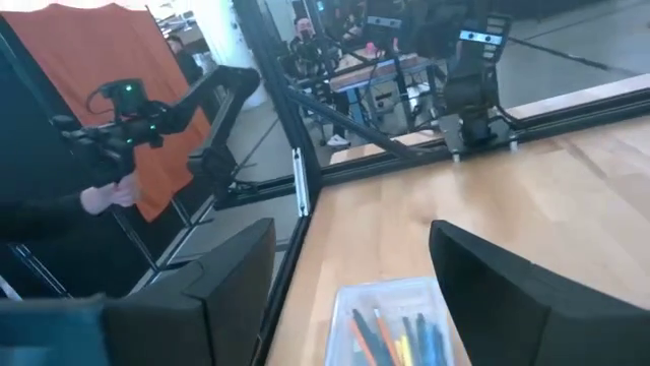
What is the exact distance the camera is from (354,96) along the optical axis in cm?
194.6

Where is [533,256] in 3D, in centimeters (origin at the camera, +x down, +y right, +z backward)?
(9.2, 25.9, -40.5)

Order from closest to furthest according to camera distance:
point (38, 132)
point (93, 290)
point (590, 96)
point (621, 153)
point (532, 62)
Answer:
point (621, 153), point (590, 96), point (38, 132), point (93, 290), point (532, 62)

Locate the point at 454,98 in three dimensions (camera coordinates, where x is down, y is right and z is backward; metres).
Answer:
(-0.161, 0.250, -0.632)

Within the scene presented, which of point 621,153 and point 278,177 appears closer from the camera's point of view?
point 621,153

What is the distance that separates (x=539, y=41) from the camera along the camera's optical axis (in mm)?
4020

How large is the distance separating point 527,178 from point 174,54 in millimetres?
3294

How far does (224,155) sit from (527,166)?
2.110 ft

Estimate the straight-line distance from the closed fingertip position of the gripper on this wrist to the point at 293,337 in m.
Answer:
0.36

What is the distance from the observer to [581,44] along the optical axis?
11.399 ft

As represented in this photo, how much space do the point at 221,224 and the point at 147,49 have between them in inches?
62.15

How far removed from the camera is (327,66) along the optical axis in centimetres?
213.9

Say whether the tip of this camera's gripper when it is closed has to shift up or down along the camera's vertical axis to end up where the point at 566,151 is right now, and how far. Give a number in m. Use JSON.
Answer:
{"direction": "up", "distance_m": 0.071}

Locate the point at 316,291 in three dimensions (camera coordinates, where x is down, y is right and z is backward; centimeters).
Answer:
(15.8, -1.1, -47.9)

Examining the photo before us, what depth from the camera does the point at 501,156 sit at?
631mm

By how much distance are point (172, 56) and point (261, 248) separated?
348.2 cm

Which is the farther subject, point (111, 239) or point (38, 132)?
point (111, 239)

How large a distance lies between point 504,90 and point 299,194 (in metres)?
3.08

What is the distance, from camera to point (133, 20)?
8.596ft

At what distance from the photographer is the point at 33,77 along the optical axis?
5.827ft

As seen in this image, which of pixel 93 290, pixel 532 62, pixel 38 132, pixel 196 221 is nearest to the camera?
pixel 38 132

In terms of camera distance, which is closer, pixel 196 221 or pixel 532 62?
pixel 196 221

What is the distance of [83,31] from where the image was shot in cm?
212.8

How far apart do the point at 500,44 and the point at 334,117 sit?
34.1 cm

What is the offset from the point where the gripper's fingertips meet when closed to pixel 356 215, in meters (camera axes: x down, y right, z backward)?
(0.043, 0.051, -0.513)

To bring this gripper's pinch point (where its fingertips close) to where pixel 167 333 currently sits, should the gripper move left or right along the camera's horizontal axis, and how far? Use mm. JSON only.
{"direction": "left", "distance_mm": 32}

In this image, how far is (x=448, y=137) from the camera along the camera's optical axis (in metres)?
0.71
